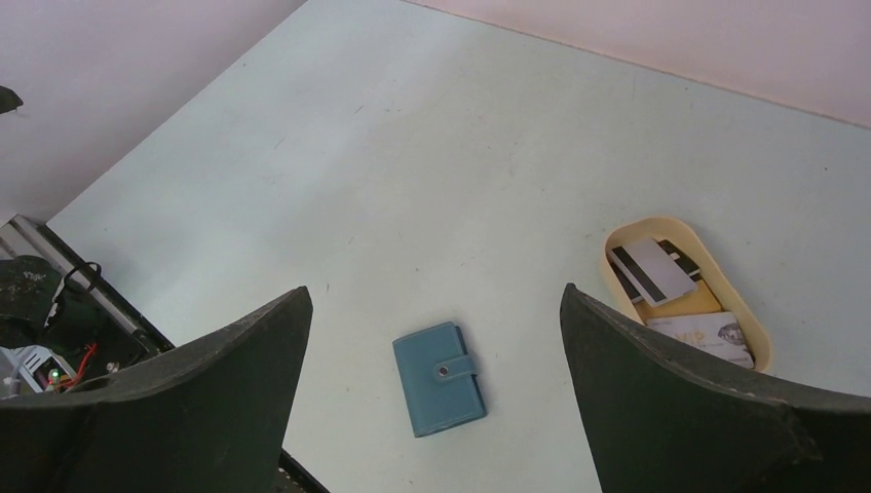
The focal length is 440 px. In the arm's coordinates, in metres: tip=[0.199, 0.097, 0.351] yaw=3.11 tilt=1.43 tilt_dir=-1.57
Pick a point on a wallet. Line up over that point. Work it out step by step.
Wallet: at (433, 359)
Spot straight below the gripper: (494, 436)
Offset right in the image ≈ -0.058 m
Offset up in the image ≈ 0.073 m
Image right, in the arm's axes = (cos(yaw), sin(yaw)) = (cos(3.11), sin(3.11)) = (-1.000, 0.032)
Image up, in the arm's axes = (-sin(yaw), cos(yaw)) = (-0.032, -1.000)
Move = offset right × image right + offset up × image up = -0.058 × (-1.000, 0.032) + 0.073 × (-0.032, -1.000) = (0.056, -0.075) m
Goal = tip + move = (0.199, 0.097) + (0.056, -0.075) = (0.255, 0.022) m
Length of the move = √(0.056² + (-0.075)²) = 0.094 m
Lined up to begin with (within 0.02 m)? 0.094 ≥ 0.02, so no
